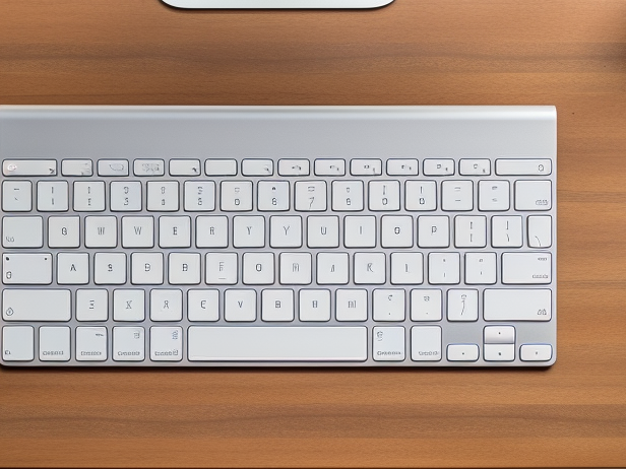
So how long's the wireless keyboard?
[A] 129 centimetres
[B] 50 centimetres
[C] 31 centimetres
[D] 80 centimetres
[C]
